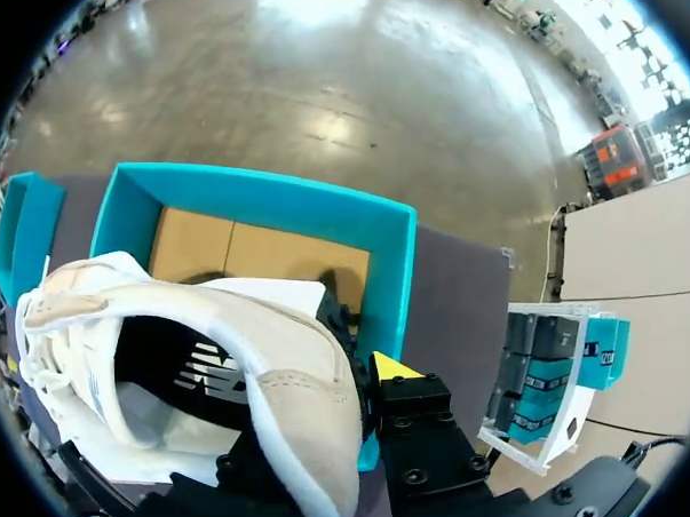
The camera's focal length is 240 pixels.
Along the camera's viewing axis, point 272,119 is 1.21m out.
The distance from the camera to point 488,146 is 1.53m.
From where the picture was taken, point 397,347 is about 0.22m away.
